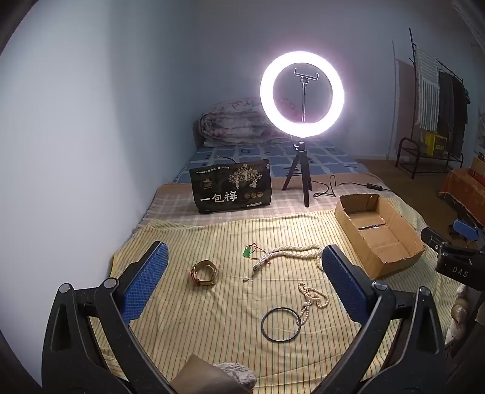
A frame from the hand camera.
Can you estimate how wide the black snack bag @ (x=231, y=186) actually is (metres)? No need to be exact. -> I'd put it at 0.14 metres.
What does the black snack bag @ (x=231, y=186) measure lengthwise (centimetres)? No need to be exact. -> I'd say 24 centimetres.
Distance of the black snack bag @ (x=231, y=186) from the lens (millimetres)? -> That's 555 millimetres.
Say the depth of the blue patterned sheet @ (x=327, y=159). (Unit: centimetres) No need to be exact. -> Looks like 99 centimetres.
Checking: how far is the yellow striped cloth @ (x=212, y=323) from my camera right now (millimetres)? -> 268 millimetres.
